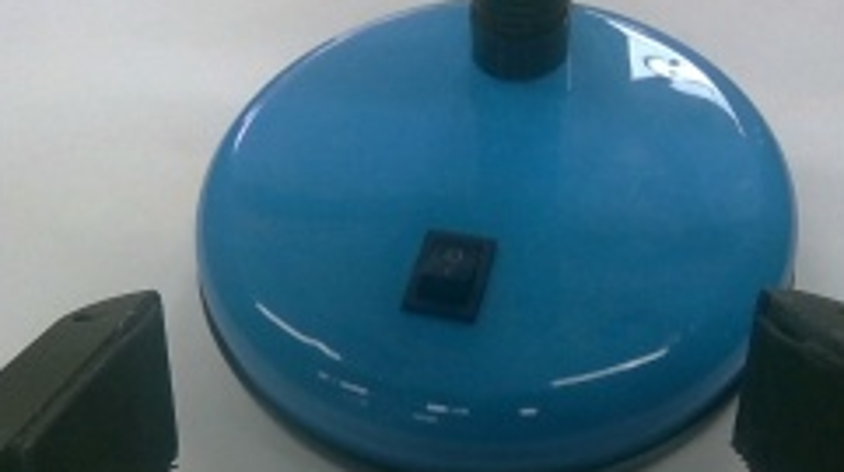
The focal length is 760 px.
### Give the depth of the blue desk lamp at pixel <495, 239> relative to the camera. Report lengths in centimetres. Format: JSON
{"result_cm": 16.4}

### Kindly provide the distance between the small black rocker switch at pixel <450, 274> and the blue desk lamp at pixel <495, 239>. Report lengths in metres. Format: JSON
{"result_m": 0.015}

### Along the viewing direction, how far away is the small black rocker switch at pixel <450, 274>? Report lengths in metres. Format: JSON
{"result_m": 0.157}

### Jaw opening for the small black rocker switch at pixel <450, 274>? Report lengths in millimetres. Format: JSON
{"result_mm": 15}

